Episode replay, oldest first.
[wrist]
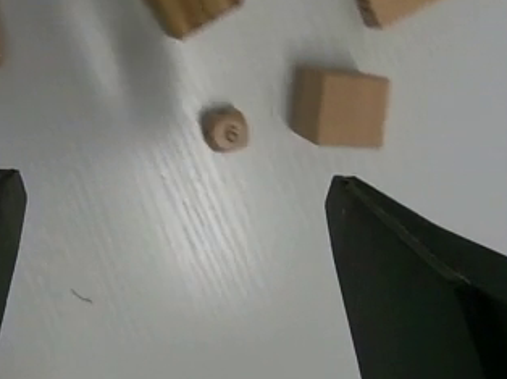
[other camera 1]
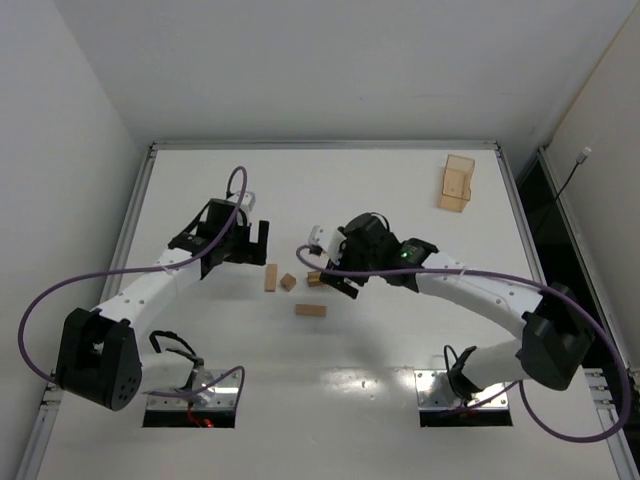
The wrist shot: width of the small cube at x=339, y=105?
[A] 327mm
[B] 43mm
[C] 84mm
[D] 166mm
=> [B]
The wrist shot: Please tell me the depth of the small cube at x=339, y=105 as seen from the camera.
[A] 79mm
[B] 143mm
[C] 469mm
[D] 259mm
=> [D]
